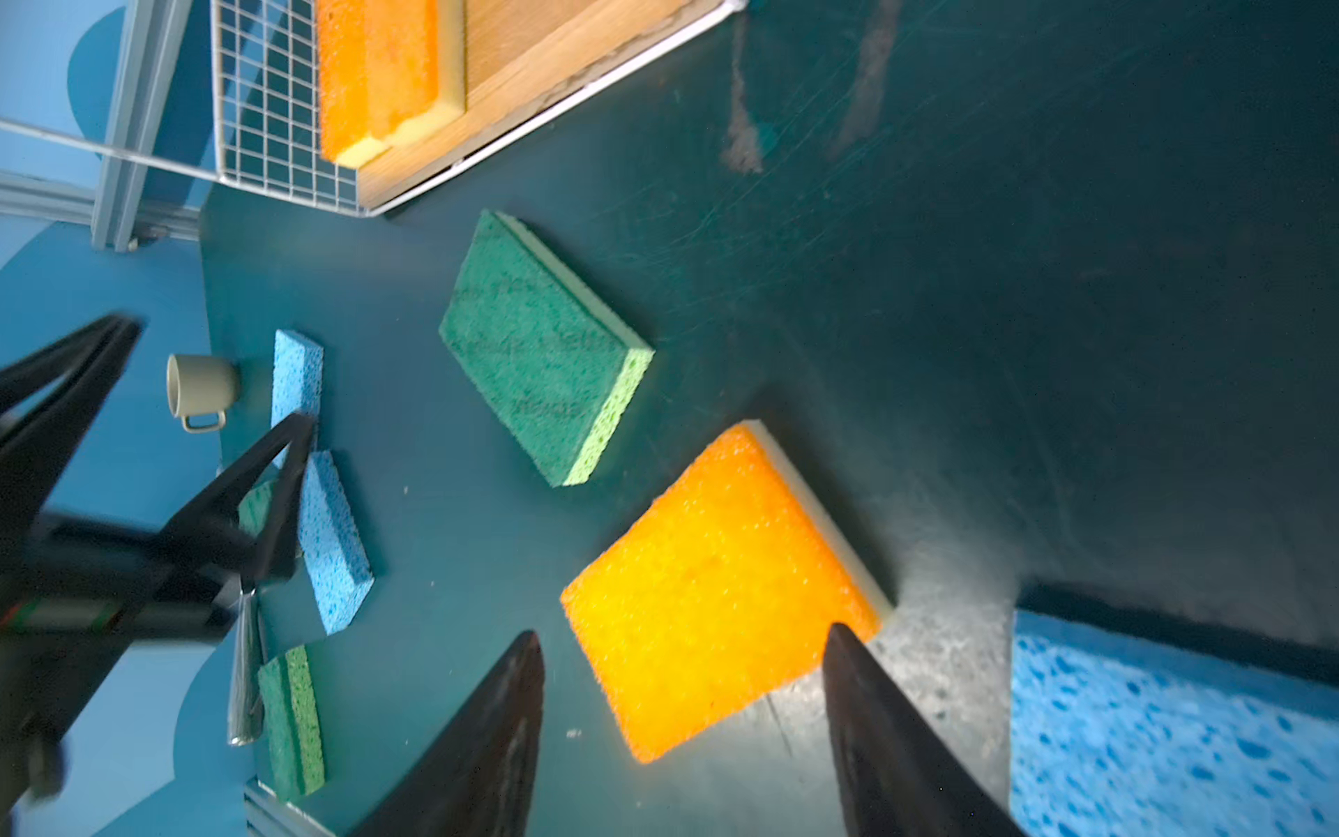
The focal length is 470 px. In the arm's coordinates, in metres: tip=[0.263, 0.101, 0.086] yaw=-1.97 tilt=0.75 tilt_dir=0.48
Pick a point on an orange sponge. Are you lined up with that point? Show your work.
Orange sponge: at (716, 580)
Where the gripper would land if lowered straight down: (788, 570)
Error right in the picture ≈ -0.026 m
Error up in the picture ≈ -0.010 m
Picture right, in the arm's axes = (cos(yaw), sin(yaw)) = (cos(-1.97), sin(-1.97)) = (-0.389, -0.921)
Picture up, in the arm's axes = (-sin(yaw), cos(yaw)) = (0.921, -0.389)
Move = error right × picture right + error up × picture up = -0.026 × (-0.389, -0.921) + (-0.010) × (0.921, -0.389) = (0.001, 0.028) m
New position = tip + move = (0.263, 0.101) + (0.001, 0.028) = (0.264, 0.129) m
Distance to move = √(0.001² + 0.028²) = 0.028 m
Lined up (within 0.02 m)? 0.028 ≥ 0.02, so no
